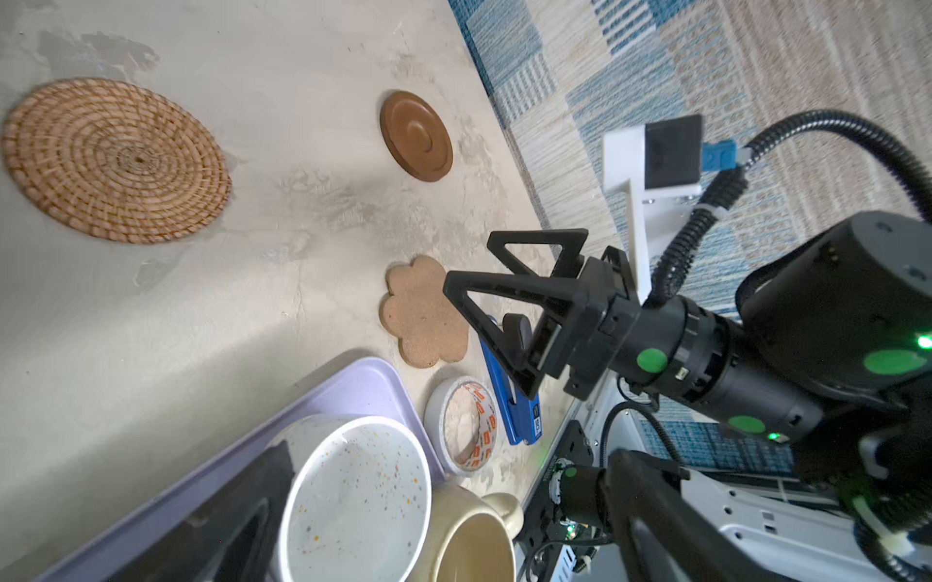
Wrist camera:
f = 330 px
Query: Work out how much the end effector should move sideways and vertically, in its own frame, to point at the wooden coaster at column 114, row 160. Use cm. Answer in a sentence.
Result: To center the wooden coaster at column 114, row 160 on the tool axis, the gripper moves 21.4 centimeters left and 5.9 centimeters up.
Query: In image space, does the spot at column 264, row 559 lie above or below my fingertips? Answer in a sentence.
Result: The spot at column 264, row 559 appears below the fingertips in the frame.
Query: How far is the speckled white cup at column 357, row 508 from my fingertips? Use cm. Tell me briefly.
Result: 19.4 centimeters away.
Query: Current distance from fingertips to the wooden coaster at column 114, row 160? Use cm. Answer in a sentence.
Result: The fingertips are 27.5 centimeters from the wooden coaster at column 114, row 160.
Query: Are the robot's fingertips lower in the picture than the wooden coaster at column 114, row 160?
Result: Yes.
